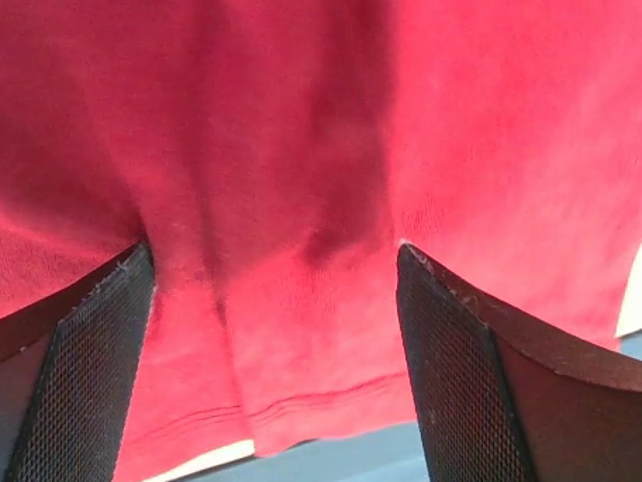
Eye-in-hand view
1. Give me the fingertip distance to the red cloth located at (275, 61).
5.5 cm
